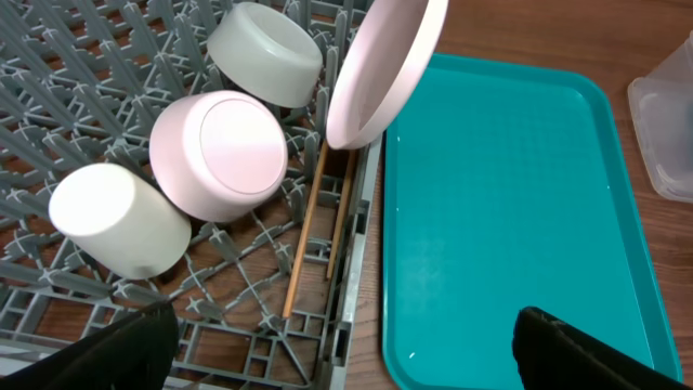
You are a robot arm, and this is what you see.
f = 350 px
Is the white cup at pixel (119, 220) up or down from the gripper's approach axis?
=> down
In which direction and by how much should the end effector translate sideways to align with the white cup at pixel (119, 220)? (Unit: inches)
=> left 6.2 inches
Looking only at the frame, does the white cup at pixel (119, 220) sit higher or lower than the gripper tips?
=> higher
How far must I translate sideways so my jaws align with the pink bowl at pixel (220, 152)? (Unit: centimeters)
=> left 10.1 centimeters
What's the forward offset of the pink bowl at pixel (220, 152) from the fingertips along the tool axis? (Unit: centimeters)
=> 19.3 centimeters
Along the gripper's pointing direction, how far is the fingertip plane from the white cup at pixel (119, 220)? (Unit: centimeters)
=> 13.7 centimeters
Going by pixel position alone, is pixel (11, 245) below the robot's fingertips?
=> no
